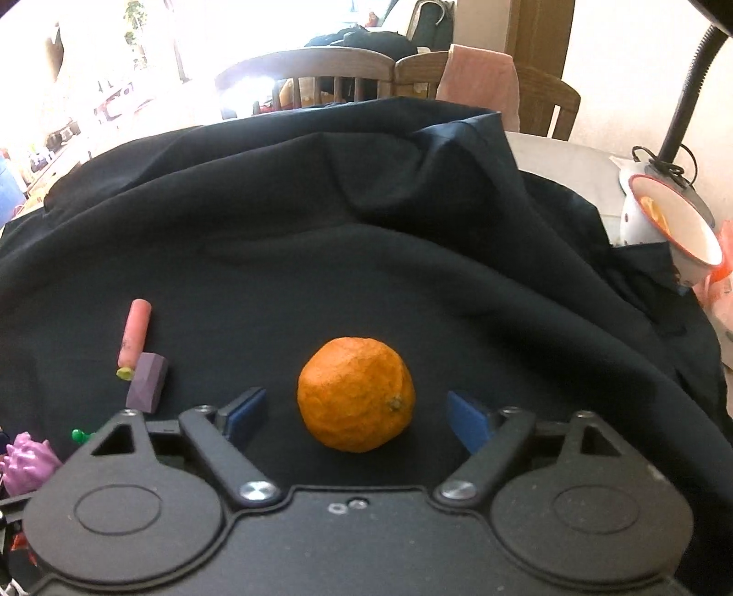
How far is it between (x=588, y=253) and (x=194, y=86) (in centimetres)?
453.7

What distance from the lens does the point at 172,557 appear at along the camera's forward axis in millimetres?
35

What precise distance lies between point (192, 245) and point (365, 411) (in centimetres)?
20.1

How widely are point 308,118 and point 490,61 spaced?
2.046ft

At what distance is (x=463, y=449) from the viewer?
0.161 metres

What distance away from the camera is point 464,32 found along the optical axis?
4.219ft

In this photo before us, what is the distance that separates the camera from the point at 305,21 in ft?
9.200

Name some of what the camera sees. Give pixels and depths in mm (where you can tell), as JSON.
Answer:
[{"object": "orange", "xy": [355, 394], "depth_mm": 135}, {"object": "gooseneck lamp", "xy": [687, 96]}]

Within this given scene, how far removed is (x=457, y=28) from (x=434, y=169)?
1820 mm

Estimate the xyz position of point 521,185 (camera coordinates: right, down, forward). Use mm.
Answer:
(102, -80, 187)

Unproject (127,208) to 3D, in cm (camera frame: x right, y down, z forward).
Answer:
(-19.5, -8.7, 22.9)

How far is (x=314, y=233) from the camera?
24.1 centimetres

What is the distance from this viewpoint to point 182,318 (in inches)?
8.59

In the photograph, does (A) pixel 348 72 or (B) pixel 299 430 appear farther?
(A) pixel 348 72

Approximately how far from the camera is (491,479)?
5.9 cm

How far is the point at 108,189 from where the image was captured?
0.891 ft

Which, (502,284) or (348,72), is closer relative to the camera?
(502,284)

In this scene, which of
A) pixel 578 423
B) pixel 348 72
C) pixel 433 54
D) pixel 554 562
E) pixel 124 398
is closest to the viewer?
pixel 554 562
